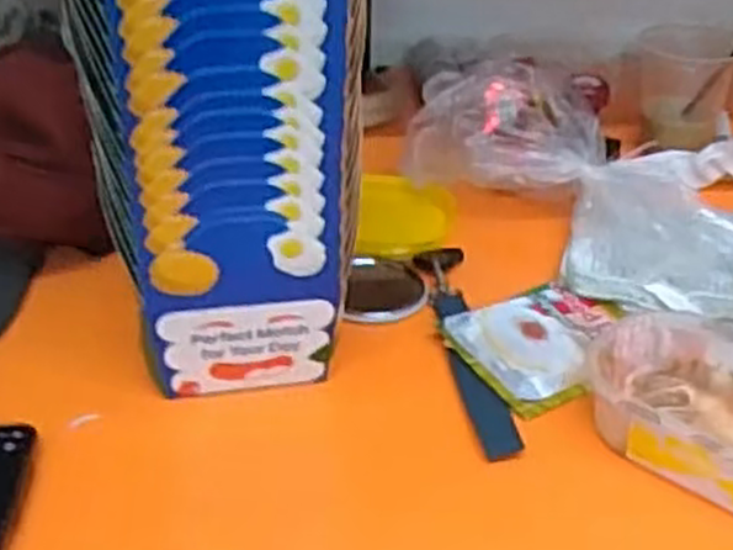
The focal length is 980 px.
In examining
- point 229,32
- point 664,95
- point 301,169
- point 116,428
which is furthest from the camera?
point 664,95

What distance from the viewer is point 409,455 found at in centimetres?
58.6

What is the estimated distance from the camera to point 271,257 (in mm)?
494

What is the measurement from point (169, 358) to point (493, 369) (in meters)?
0.18

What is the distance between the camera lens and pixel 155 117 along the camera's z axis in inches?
17.25

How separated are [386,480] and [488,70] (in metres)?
0.33

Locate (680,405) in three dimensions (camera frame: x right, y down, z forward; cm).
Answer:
(17.7, 7.3, 53.9)

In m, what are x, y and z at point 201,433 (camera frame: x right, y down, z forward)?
(-0.091, 0.088, 0.549)

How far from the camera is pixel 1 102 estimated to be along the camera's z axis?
0.64 meters

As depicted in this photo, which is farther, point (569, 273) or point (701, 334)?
point (569, 273)

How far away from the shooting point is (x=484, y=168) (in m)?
0.70

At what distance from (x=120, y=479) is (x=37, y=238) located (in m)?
0.18

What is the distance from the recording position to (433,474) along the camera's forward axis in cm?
58.8

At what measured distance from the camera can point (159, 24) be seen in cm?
41.0

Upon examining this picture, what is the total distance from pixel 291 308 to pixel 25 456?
14.6 centimetres

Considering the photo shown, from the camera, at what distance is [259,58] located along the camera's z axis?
1.409 ft

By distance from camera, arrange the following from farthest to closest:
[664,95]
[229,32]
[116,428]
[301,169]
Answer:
[664,95] > [116,428] > [301,169] > [229,32]

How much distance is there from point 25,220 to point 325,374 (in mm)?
215

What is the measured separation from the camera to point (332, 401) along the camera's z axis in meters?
0.57

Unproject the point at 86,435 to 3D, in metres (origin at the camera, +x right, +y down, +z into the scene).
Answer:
(-0.143, 0.083, 0.515)

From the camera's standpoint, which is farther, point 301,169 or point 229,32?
point 301,169

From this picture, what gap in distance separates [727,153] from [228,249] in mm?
442
